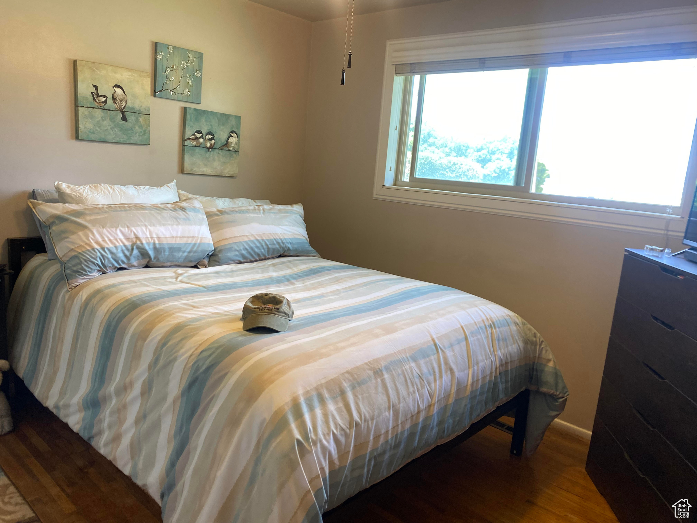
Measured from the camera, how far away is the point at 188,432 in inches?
52.6

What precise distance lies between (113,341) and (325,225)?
2146 mm

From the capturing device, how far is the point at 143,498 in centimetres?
174

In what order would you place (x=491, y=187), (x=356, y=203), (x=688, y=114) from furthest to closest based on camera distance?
(x=356, y=203), (x=491, y=187), (x=688, y=114)

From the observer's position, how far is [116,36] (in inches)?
102

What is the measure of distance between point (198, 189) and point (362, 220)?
1129 millimetres

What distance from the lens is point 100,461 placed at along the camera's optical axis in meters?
1.93

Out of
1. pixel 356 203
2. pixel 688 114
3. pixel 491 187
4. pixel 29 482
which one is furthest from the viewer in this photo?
pixel 356 203

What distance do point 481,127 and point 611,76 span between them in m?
0.73

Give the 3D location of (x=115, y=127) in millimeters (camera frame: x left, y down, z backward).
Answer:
(1270, -728, -2641)

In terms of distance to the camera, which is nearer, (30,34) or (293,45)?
(30,34)

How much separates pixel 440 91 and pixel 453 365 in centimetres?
207

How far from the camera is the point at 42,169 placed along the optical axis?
7.98 ft

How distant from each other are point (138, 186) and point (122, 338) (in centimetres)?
131

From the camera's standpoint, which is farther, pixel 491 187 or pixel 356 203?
pixel 356 203

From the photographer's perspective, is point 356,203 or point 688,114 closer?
point 688,114

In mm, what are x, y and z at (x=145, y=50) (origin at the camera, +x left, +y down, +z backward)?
(1138, -1180, -2715)

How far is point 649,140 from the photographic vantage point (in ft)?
7.87

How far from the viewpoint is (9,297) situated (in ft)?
7.74

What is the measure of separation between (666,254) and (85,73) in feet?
9.25

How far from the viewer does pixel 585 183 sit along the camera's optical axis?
2602mm

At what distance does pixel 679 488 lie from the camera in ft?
5.00

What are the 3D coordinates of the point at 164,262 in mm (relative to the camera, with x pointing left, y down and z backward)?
(868, 6, -2281)
